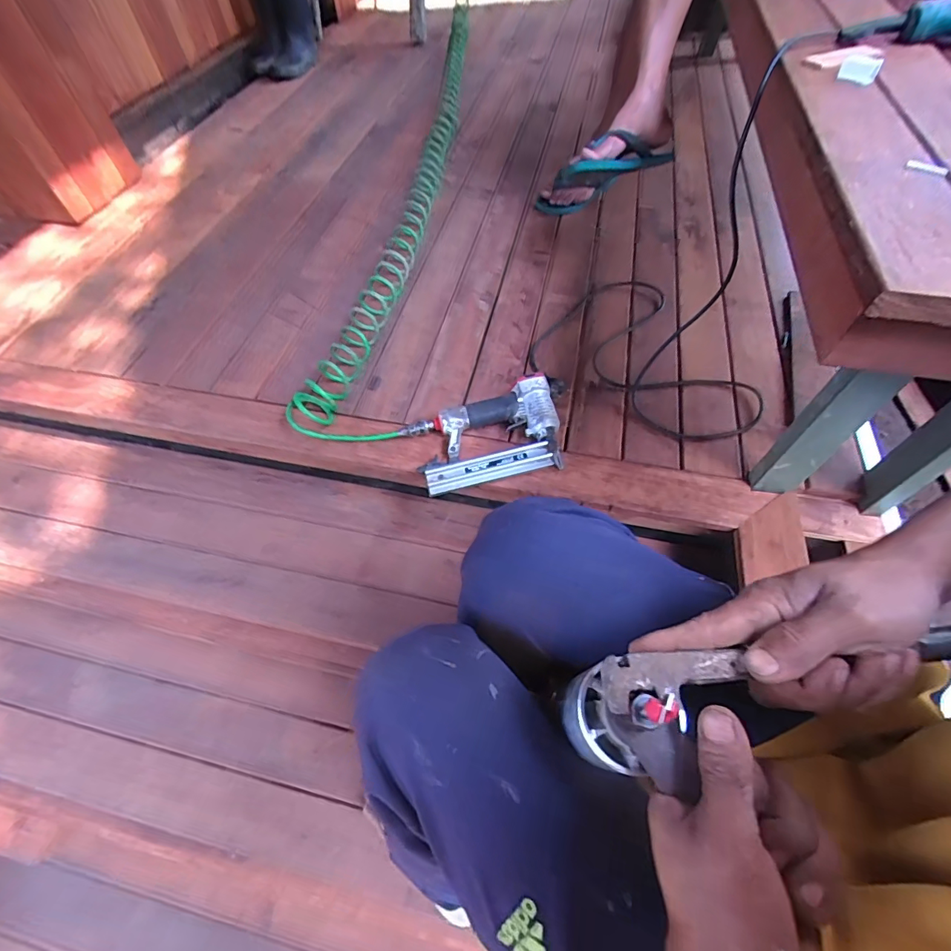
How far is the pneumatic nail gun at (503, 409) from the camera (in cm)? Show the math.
Edge pixels: (402, 428), (561, 391)
True span ≈ 26.5 cm
Apparent span = √((561 − 402)² + (428 − 391)²) = 163 px
Focal length ≈ 460 px
Depth = focal length × true span ÷ apparent span = 460 × 26.5 ÷ 163 = 74.8 cm
